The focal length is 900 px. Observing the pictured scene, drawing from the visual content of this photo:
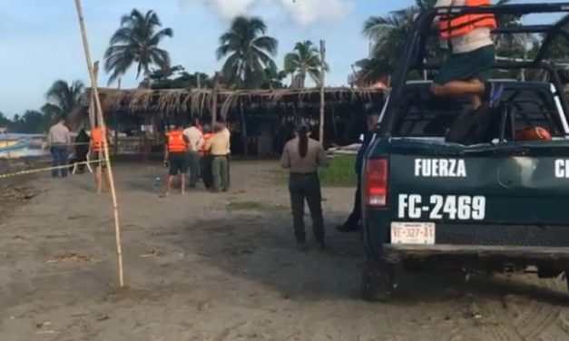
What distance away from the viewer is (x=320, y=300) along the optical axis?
27.5 ft

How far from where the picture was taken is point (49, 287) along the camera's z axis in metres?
9.23

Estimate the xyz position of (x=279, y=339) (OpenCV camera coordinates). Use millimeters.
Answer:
(-35, 1302, 6918)

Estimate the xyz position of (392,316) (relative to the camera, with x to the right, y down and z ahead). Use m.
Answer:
(0.92, 1.24, 7.68)

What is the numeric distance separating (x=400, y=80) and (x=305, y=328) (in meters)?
2.42

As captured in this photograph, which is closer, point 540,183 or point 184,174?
point 540,183

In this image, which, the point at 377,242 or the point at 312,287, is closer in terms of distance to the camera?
the point at 377,242

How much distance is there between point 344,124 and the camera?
3712 centimetres

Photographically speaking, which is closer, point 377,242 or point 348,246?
point 377,242

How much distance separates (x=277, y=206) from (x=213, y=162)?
378cm

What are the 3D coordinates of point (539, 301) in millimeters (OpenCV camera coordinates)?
(2334, 1200, 8227)

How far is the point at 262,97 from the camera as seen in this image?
34.8 metres

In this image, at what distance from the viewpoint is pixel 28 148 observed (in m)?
52.4

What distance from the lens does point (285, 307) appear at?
26.6 ft

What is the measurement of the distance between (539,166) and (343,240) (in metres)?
5.87

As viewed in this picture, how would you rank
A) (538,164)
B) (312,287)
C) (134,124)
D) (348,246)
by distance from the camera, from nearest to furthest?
(538,164) → (312,287) → (348,246) → (134,124)

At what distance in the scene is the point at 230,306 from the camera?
26.7ft

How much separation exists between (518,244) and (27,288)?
4.99 metres

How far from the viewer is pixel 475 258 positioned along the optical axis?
710 cm

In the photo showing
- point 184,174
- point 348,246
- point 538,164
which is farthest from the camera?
point 184,174

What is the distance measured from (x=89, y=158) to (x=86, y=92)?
1031 centimetres

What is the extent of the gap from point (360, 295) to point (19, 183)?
20.0 metres

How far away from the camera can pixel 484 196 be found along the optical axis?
6.89m
